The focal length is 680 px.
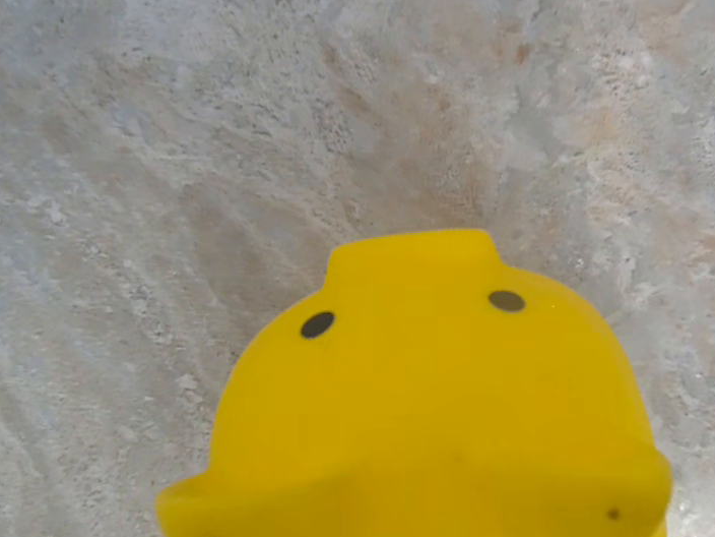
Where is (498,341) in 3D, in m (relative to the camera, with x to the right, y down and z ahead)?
(0.025, 0.012, 0.117)

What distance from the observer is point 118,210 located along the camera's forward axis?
0.214 meters

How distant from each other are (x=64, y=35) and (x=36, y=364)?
91mm

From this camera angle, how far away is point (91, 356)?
0.220m

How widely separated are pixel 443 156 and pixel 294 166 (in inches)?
1.73

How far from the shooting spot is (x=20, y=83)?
0.702 ft

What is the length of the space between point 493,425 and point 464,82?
11.7 centimetres

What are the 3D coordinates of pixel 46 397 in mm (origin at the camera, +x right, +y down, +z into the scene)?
(-92, 37, 223)

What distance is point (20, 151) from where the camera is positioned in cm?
21.6

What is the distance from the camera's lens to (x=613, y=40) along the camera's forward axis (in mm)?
190

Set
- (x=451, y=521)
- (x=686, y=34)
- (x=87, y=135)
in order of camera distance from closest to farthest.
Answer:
(x=451, y=521)
(x=686, y=34)
(x=87, y=135)

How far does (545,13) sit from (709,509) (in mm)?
152

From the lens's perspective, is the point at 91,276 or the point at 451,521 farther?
the point at 91,276

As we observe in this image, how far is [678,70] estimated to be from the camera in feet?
0.620

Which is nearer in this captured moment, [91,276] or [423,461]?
[423,461]

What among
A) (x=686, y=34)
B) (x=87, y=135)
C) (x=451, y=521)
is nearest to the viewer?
(x=451, y=521)

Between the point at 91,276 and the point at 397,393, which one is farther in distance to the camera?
the point at 91,276

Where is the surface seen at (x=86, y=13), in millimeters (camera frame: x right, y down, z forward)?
(-75, -67, 209)

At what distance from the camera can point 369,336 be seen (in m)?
0.122

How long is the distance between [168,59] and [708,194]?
163 millimetres

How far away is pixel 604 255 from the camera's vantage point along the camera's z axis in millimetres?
197

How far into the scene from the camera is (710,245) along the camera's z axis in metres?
0.193

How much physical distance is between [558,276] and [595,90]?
0.172 ft
